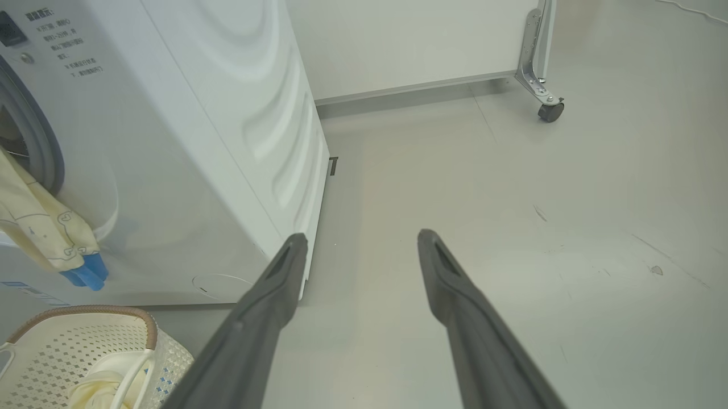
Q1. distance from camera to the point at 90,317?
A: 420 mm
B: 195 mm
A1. A

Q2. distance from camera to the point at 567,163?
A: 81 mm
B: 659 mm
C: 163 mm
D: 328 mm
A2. B

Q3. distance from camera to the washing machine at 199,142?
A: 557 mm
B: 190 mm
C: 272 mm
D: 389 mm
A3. C

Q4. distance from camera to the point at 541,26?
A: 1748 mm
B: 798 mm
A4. B

